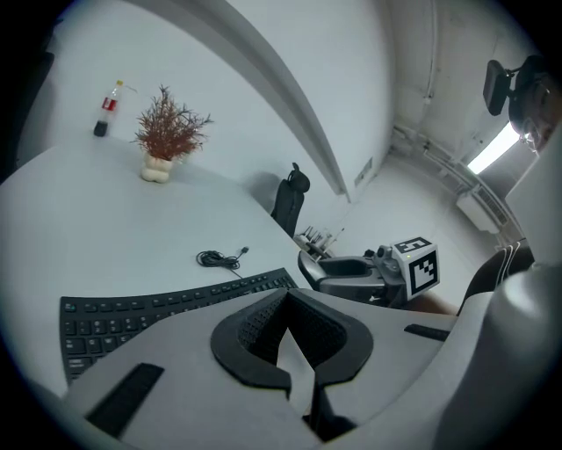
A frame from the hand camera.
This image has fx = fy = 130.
Q1. what is distance of point (320, 218) to the camera
I need it in feet. No need to be exact.
A1. Approximately 8 feet.

Q2. I want to know how far point (342, 228) is from the camera. I need it in feet. No need to be exact.
A2. I'd say 9 feet.

Q3. How much distance separates the camera from point (360, 238)? I need it in feet. No need to be exact.
A3. 8 feet.

Q4. Can you tell how far point (369, 226) is from the camera? I need it in feet. No need to be exact.
A4. It's 8 feet away.

Q5. How far is it from point (369, 226) over to point (360, 238)? I need it in feet. No need to be exact.
A5. I'd say 1 foot.

Q6. Tell me how much more distant point (358, 134) is than point (324, 345). I need it in feet. No need to be exact.
A6. 4 feet more distance.

Q7. Find the distance between point (393, 177) and the camera. I need it in feet. No need to be exact.
A7. It's 8 feet away.

Q8. What distance separates point (342, 228) from point (324, 345)? I need it in feet. No need to be exact.
A8. That's roughly 10 feet.

